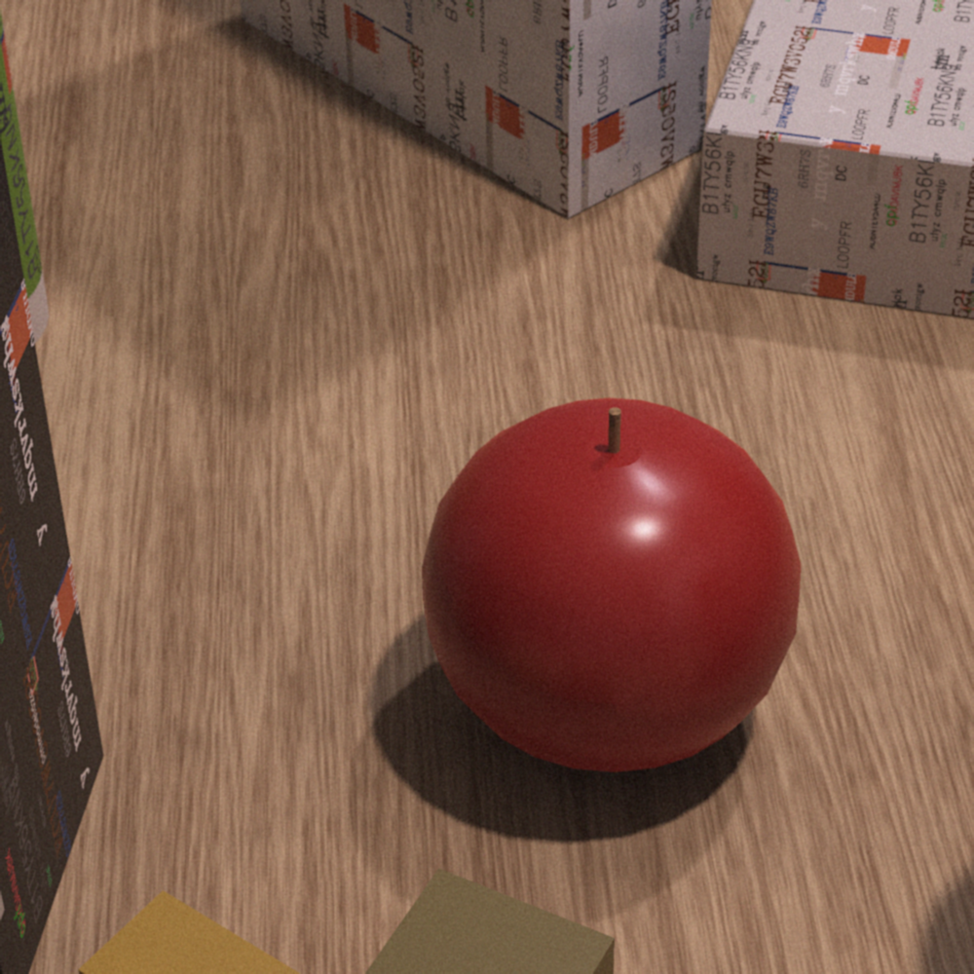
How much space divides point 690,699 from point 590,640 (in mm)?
26

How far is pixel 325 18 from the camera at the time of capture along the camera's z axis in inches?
30.03

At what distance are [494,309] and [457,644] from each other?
0.18m

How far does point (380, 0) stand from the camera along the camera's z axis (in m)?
0.73

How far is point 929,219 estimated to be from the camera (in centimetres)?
65.6

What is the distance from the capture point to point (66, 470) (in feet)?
2.06

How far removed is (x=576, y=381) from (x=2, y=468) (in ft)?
0.74

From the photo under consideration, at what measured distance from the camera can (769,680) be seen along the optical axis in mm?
525

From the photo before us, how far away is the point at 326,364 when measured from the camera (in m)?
0.66

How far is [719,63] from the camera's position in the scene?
0.78 meters

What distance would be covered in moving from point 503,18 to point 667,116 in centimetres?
6.0

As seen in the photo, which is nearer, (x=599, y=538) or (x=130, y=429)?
(x=599, y=538)

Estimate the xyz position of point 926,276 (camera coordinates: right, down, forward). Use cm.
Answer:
(11.9, -5.7, 66.7)

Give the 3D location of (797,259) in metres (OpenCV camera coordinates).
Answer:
(0.085, -0.062, 0.675)

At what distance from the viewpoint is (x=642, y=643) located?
49.9 cm

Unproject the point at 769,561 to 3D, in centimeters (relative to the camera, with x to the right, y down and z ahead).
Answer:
(5.9, 1.6, 51.3)

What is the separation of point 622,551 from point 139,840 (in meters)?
0.13

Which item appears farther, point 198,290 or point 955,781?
point 198,290

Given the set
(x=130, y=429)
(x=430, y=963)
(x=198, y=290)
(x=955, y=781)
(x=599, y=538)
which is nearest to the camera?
(x=430, y=963)

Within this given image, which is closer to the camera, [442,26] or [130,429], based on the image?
[130,429]

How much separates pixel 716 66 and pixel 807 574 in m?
0.24

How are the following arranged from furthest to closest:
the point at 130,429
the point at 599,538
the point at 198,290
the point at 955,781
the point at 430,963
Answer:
1. the point at 198,290
2. the point at 130,429
3. the point at 955,781
4. the point at 599,538
5. the point at 430,963

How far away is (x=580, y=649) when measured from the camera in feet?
1.64
